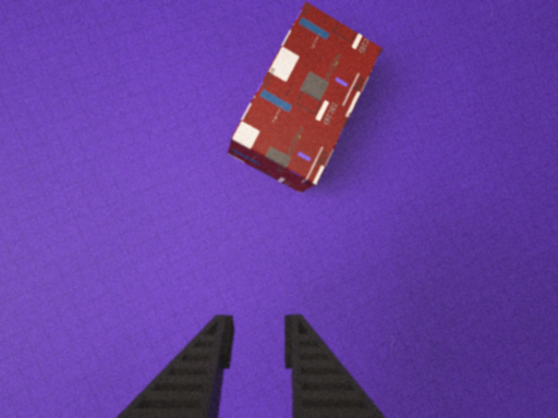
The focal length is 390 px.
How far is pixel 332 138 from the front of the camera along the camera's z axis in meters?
0.24

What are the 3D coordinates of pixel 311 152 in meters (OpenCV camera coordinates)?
(0.020, -0.035, 0.240)

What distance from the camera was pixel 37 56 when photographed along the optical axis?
25.4cm

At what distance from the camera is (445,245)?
29.8 cm

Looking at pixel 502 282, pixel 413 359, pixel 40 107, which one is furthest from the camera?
pixel 502 282

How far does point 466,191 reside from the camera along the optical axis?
306 mm

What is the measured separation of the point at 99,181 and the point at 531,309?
13.33 inches

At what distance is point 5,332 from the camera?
0.23 m

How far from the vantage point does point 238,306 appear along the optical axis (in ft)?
0.86

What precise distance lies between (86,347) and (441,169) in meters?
0.28

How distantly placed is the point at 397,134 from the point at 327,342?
0.17m

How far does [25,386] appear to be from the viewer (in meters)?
0.23

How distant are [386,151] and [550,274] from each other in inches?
6.72

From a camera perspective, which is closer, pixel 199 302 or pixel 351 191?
pixel 199 302

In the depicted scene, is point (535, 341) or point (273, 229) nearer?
point (273, 229)

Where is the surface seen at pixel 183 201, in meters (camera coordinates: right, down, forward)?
(-0.065, -0.005, 0.263)

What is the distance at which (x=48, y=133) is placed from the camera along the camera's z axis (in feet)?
0.82
